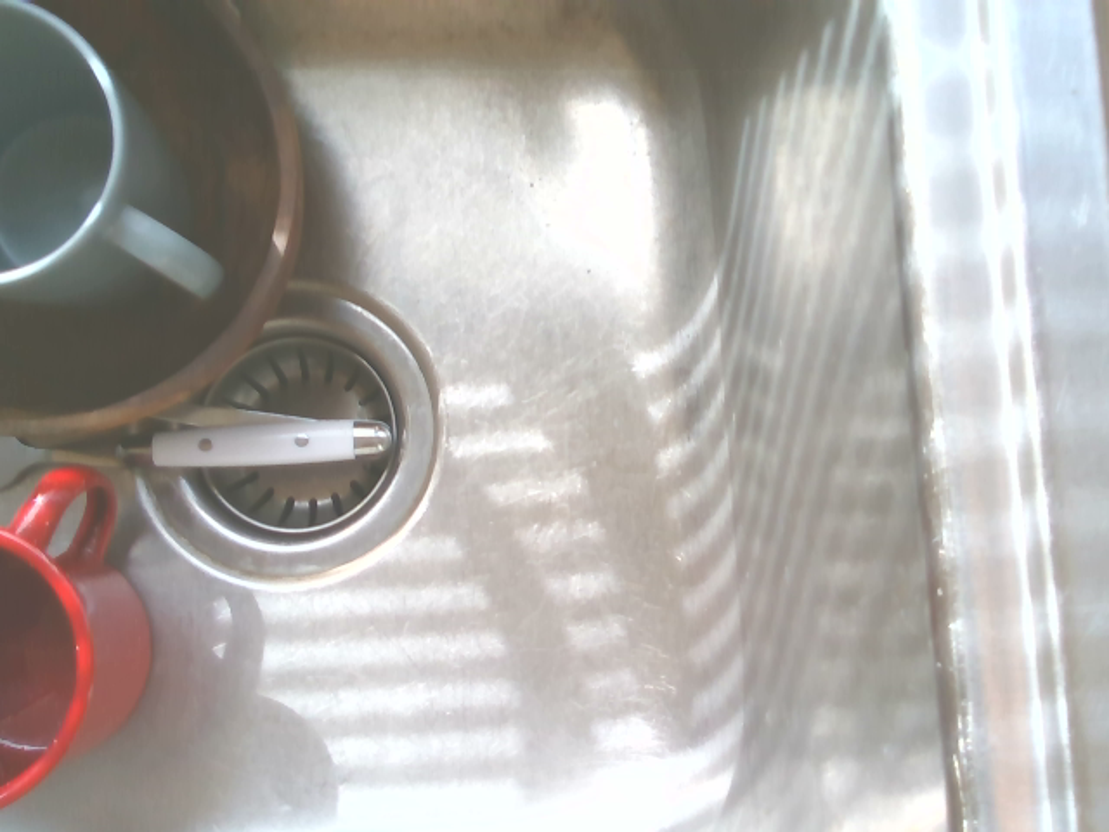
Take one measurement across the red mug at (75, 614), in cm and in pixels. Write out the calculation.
Real size ≈ 9.4 cm
Edge pixels: (75, 468), (75, 753)
Size in the image = 753 - 468 = 285 px
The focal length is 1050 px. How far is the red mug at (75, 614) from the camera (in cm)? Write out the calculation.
Depth = focal length * real size / size in the image = 1050 * 9.4 / 285 = 34.6 cm
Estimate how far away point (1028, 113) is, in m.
0.207
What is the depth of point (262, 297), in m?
0.354
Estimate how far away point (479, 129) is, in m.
0.422
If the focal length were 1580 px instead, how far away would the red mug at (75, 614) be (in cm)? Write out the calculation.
Depth = focal length * real size / size in the image = 1580 * 9.4 / 285 = 52.1 cm
